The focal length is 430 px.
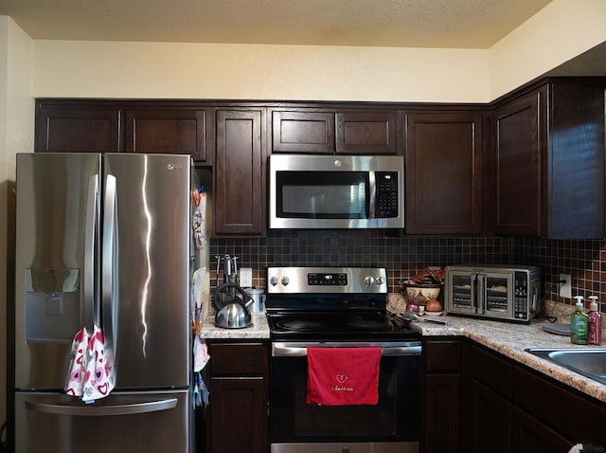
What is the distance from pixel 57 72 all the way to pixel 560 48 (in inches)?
100

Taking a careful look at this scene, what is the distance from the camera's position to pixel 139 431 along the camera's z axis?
1.91 meters

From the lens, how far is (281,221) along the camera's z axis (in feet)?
7.77

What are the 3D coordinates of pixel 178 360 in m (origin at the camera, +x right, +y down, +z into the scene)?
(-0.56, 0.60, 1.93)

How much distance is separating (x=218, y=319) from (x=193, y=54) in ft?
4.81

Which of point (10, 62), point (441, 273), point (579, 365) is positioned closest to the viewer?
point (579, 365)

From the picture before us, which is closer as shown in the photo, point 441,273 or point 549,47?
point 549,47

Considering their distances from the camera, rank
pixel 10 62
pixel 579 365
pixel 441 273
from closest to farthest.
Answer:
1. pixel 579 365
2. pixel 10 62
3. pixel 441 273

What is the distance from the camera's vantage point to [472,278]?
7.88 feet

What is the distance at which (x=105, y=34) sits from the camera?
7.59ft

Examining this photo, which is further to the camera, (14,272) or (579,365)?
(14,272)

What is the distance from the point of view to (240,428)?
6.97 feet

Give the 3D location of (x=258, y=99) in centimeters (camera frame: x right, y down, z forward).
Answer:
(-25, -71, 242)

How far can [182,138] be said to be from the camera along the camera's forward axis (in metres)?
2.41

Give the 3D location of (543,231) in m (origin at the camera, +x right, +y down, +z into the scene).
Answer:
(1.16, 0.02, 2.06)

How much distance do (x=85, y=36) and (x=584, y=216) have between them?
2730mm

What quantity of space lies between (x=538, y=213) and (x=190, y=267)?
1681 mm

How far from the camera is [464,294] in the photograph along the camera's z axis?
2439mm

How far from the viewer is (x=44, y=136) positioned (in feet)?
7.78

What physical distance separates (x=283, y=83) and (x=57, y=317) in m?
1.64

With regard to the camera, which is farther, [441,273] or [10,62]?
[441,273]

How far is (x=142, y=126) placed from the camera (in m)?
2.40

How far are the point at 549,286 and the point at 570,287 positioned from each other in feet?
0.54
